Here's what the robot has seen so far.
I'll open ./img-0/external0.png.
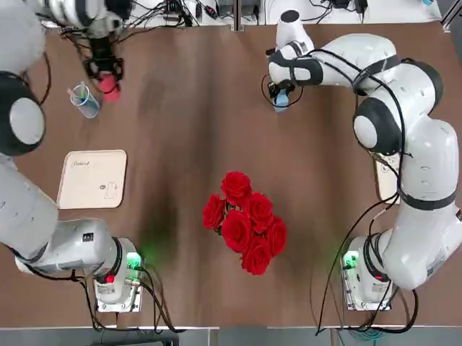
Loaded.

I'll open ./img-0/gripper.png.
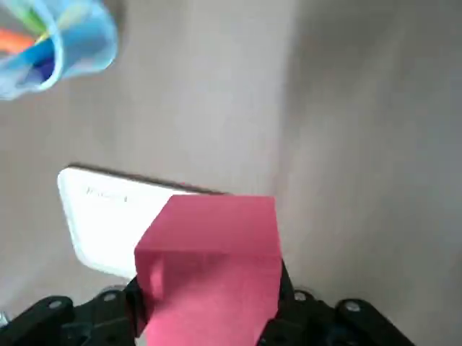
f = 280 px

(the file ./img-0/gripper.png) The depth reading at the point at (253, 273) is 11 cm.
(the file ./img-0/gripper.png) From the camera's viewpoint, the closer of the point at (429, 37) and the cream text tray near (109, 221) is the point at (429, 37).
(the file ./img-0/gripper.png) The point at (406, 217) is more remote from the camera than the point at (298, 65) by 6 cm.
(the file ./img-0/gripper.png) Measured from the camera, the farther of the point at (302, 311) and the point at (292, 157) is the point at (292, 157).
